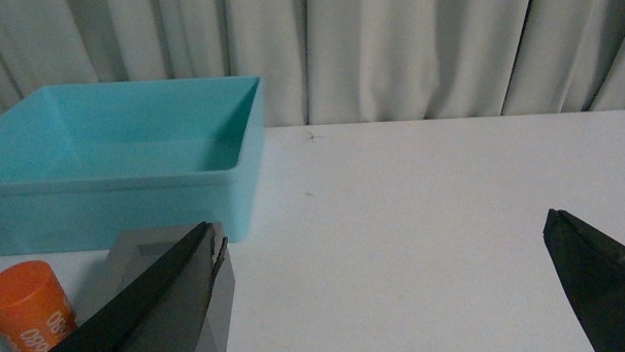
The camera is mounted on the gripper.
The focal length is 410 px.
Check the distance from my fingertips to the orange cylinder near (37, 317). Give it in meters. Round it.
Right now, the orange cylinder near (37, 317) is 0.34 m from the gripper tips.
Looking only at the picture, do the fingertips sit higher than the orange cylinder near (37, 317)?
Yes.
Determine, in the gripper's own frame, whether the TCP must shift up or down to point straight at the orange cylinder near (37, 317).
In the gripper's own frame, the vertical direction toward the orange cylinder near (37, 317) is down.
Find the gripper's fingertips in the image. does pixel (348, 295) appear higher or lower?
Pixel (348, 295) is lower in the image.
